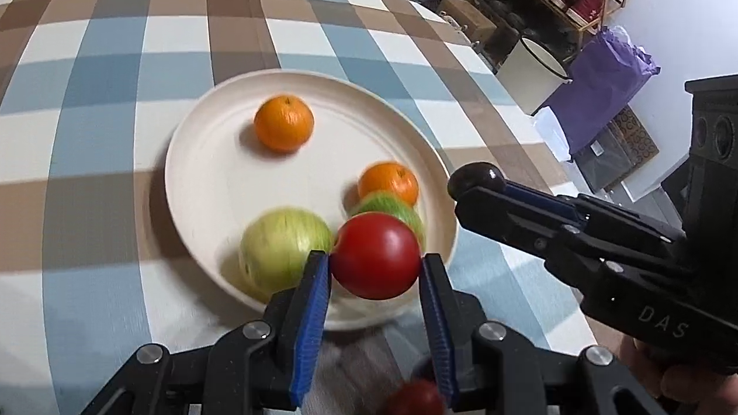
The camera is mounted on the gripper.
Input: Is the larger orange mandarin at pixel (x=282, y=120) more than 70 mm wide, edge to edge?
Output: No.
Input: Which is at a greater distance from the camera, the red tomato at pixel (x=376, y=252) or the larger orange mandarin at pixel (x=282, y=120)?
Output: Depth comparison of the red tomato at pixel (x=376, y=252) and the larger orange mandarin at pixel (x=282, y=120): the farther is the larger orange mandarin.
